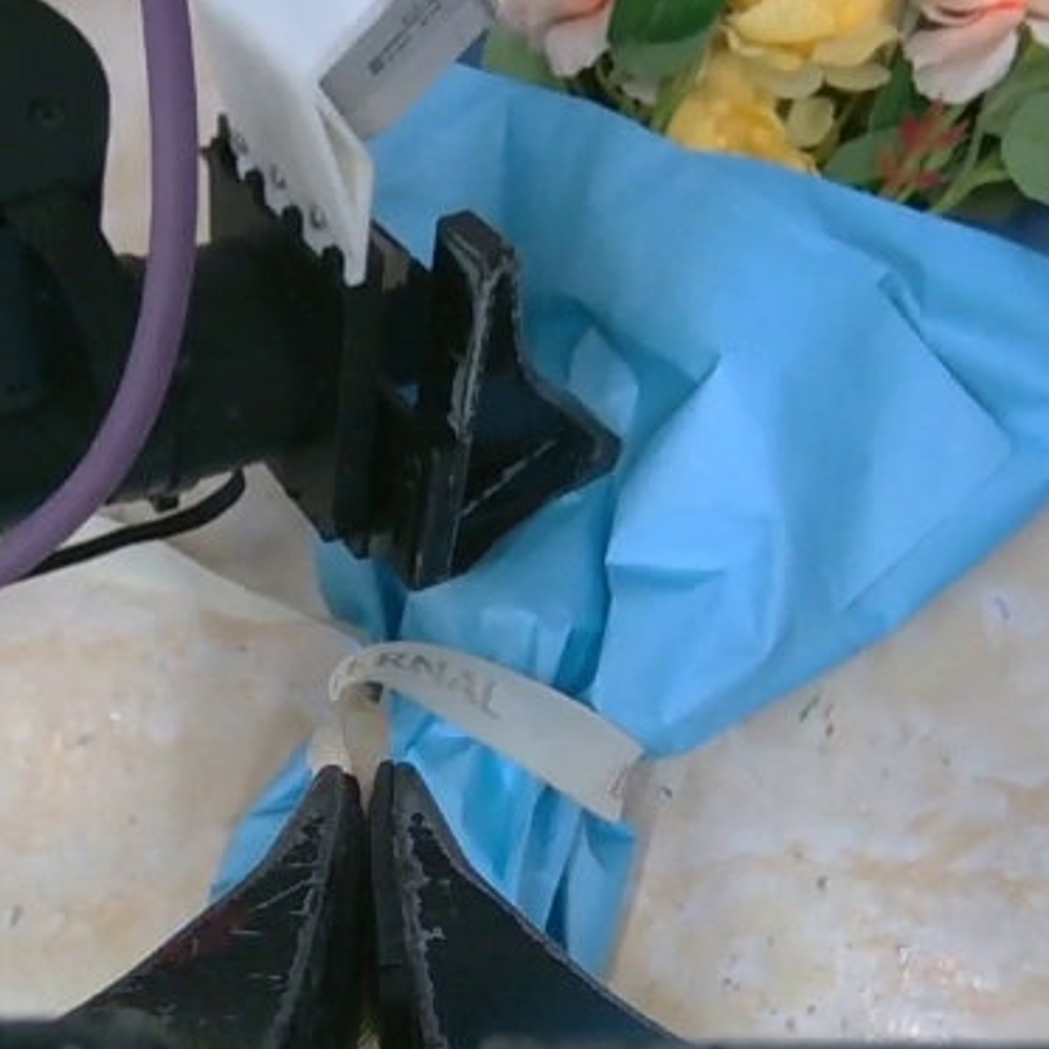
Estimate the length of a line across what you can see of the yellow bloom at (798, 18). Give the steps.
Physical size ≈ 4.7 cm
Endpoints: (729, 18), (895, 18)
Size in pixels = 895 − 729 = 166 px
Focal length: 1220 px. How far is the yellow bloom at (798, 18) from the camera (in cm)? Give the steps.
Distance = focal length × physical size ÷ size in pixels = 1220 × 4.7 ÷ 166 = 34.5 cm
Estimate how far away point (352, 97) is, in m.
0.25
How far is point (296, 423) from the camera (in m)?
0.30
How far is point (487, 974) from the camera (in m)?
0.08
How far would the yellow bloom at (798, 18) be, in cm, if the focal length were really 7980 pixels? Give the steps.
Distance = focal length × physical size ÷ size in pixels = 7980 × 4.7 ÷ 166 = 225.9 cm
